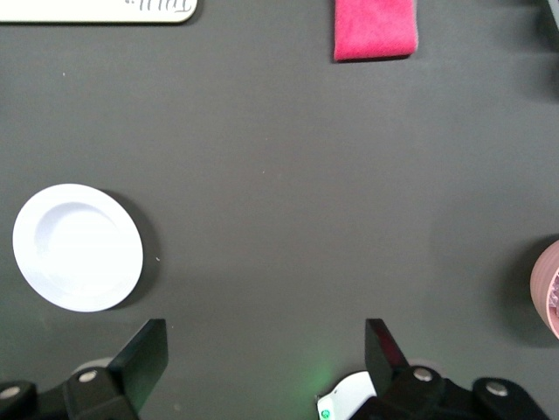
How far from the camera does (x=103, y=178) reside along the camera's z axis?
56.9 cm

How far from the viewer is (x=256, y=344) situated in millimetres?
610

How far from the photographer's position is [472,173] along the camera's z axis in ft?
1.768

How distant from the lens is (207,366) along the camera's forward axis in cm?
62.4

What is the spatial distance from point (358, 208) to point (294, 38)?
28.3 cm

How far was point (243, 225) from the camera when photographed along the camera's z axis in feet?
1.874

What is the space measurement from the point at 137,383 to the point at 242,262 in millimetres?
463

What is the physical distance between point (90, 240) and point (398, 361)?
0.595 metres

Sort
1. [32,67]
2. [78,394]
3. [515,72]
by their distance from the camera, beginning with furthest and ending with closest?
[32,67] → [515,72] → [78,394]

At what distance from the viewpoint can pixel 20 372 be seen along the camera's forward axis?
64.9 centimetres

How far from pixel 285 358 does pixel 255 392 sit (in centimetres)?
9.1

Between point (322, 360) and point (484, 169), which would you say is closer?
point (484, 169)

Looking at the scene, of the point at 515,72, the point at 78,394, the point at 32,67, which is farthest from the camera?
the point at 32,67

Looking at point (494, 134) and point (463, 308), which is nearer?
point (494, 134)

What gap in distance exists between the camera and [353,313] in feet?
1.935

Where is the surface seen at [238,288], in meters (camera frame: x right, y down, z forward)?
(-0.076, 0.135, 0.592)

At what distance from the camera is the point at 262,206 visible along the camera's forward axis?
563 mm

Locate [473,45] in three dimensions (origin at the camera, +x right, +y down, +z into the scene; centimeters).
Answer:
(28.8, -25.0, 50.3)

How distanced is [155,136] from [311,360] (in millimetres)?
472

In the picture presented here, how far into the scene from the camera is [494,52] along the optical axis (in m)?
0.504

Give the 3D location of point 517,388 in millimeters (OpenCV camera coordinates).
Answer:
(66, 50, 94)

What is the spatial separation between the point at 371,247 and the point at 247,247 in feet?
0.688

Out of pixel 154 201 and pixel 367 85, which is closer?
pixel 367 85
